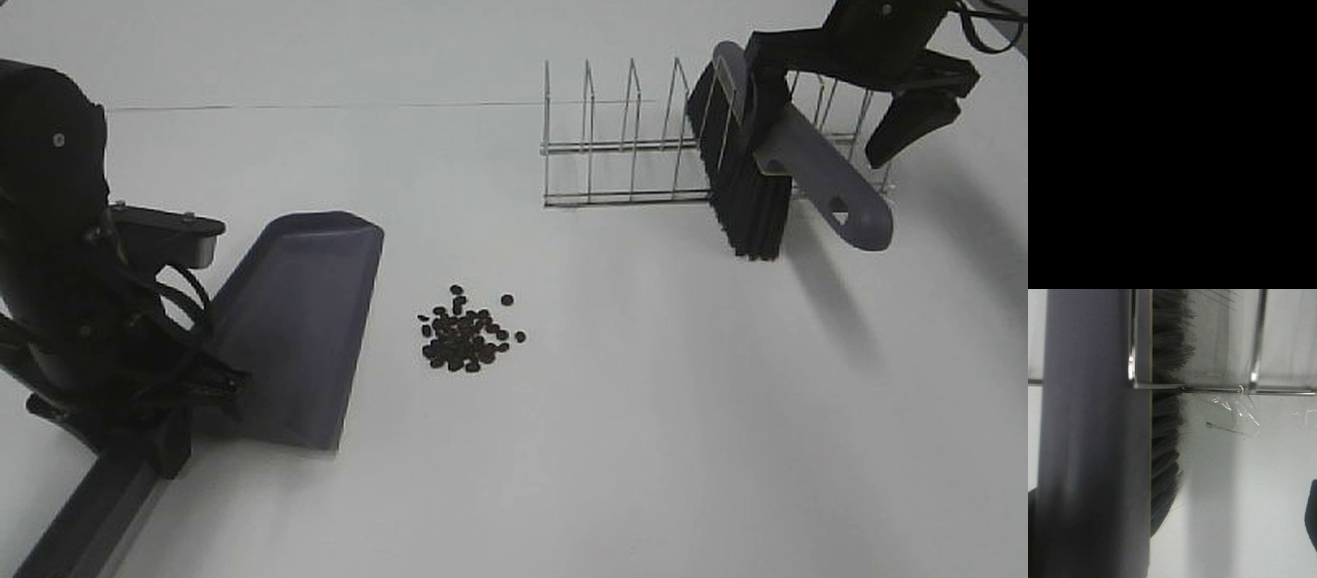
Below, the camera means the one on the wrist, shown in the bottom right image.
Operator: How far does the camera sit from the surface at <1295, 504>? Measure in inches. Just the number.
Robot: 7.7
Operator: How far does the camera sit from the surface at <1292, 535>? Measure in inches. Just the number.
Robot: 7.9
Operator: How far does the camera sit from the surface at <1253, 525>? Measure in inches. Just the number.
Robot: 8.0
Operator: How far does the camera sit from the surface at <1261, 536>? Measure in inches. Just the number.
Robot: 8.0
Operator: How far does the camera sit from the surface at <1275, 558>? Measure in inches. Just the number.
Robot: 8.1
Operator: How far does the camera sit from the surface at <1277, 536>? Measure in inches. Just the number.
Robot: 8.0
